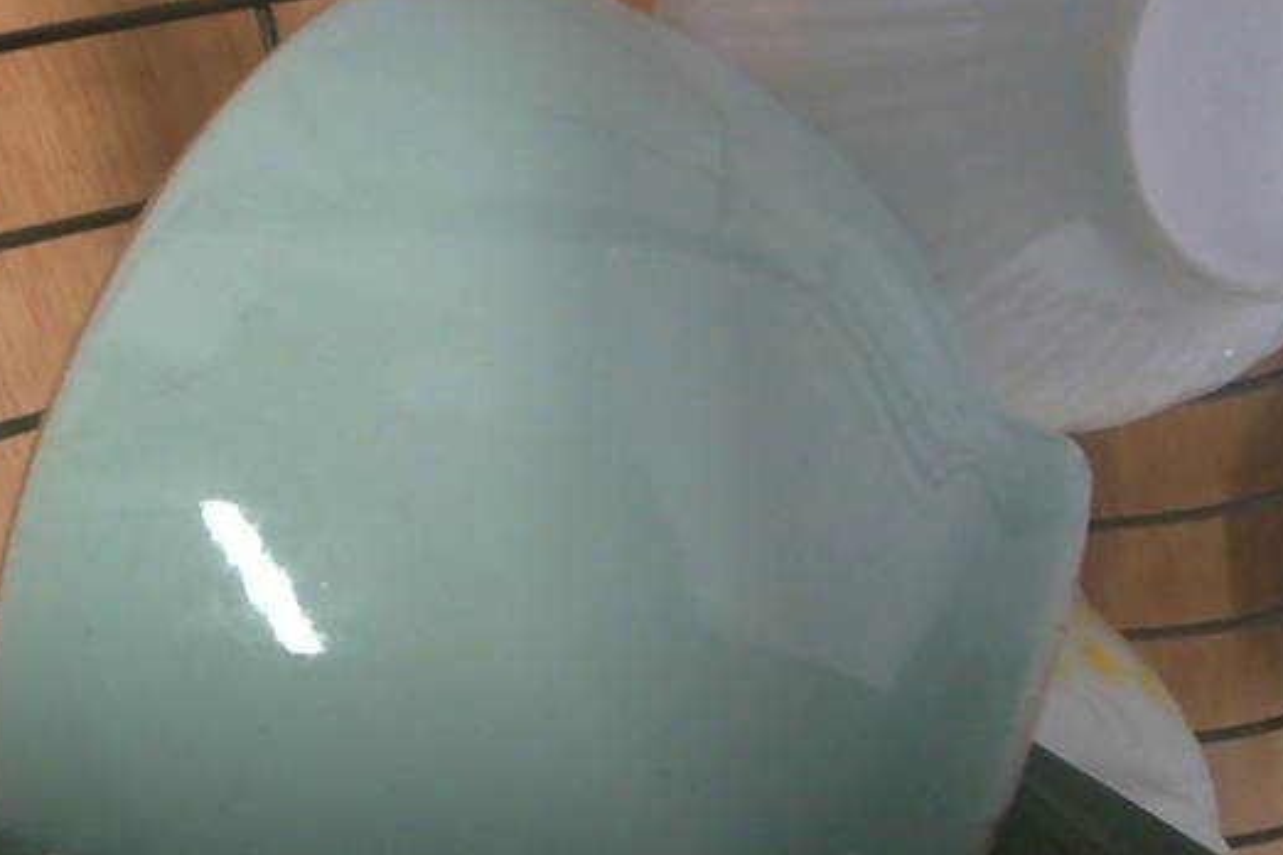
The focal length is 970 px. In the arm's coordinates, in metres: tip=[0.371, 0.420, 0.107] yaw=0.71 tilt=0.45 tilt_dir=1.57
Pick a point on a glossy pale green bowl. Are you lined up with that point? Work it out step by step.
Glossy pale green bowl: at (539, 578)
Spot straight below the gripper: (513, 740)
Offset right in the image ≈ -0.005 m, after correcting for the viewing angle (in raw pixels, the point is right of the landing spot)
Offset up in the image ≈ 0.024 m
Image right, in the arm's axes = (cos(yaw), sin(yaw)) = (cos(0.71), sin(0.71)) = (0.758, 0.652)
Image up, in the arm's axes = (-sin(yaw), cos(yaw)) = (-0.652, 0.758)
Move = offset right * image right + offset up * image up = -0.005 * (0.758, 0.652) + 0.024 * (-0.652, 0.758) = (-0.019, 0.015) m
Goal = tip + move = (0.371, 0.420) + (-0.019, 0.015) = (0.352, 0.435) m
Distance to move = sqrt((-0.019)^2 + 0.015^2) = 0.024 m
Lined up (within 0.02 m)? 0.024 >= 0.02, so no
